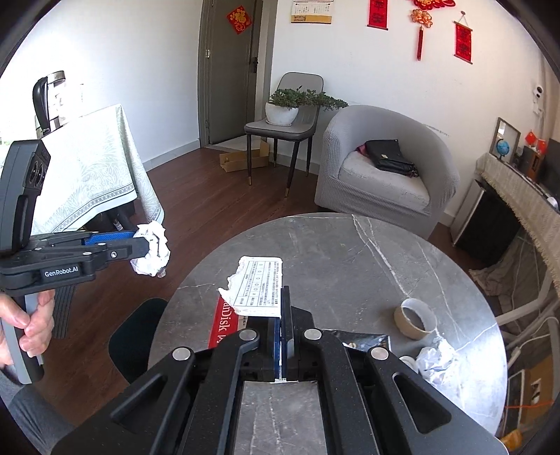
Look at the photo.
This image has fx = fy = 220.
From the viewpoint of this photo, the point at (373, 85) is 110.0 cm away.
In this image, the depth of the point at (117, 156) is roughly 42.8 cm.
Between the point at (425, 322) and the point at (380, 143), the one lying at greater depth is the point at (380, 143).
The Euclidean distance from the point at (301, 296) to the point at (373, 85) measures 152.6 cm.
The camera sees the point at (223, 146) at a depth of 221.1 cm.
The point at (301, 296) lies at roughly 24.2 cm from the camera.
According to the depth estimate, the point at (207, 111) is 195.5 cm from the camera.
